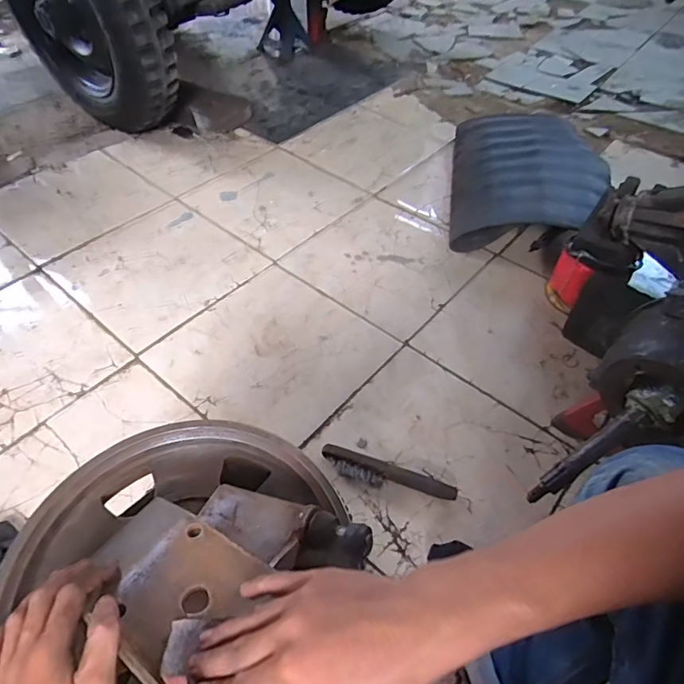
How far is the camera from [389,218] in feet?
4.42

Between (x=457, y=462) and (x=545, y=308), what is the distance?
469mm

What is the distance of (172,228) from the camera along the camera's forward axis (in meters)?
1.28

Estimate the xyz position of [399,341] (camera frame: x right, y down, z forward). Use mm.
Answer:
(128, -1, 1067)

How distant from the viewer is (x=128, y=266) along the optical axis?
3.898 feet

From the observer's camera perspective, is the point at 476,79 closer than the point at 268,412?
No

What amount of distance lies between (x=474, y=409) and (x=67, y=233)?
113.1cm

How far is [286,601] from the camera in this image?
0.31m

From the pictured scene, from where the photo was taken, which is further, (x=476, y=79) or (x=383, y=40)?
(x=383, y=40)

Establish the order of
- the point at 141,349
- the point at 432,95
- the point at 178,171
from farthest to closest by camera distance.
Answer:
the point at 432,95
the point at 178,171
the point at 141,349

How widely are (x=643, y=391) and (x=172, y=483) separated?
57.1 cm

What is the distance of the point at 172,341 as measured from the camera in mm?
1045

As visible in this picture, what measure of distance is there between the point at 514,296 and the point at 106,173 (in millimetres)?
1231

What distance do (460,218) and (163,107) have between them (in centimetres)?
93.8

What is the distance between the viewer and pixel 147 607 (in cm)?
36.7

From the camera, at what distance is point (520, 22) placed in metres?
2.17

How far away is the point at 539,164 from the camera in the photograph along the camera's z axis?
4.016 feet

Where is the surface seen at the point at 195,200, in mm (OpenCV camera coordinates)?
(-419, -403, 1372)

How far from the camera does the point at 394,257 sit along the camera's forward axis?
4.110ft

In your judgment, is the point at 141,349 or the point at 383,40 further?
the point at 383,40

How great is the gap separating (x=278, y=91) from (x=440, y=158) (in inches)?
27.87

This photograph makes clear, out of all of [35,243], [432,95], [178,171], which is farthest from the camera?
[432,95]

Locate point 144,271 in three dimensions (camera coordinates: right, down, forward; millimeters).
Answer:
(-485, -173, 1180)
